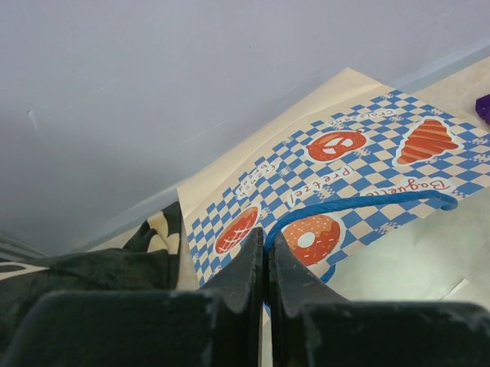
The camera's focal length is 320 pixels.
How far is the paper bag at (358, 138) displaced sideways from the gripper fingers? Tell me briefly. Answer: Looks like 3.2 inches to the right.
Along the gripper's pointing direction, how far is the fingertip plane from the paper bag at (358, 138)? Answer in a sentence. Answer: The paper bag at (358, 138) is 5.7 inches ahead.
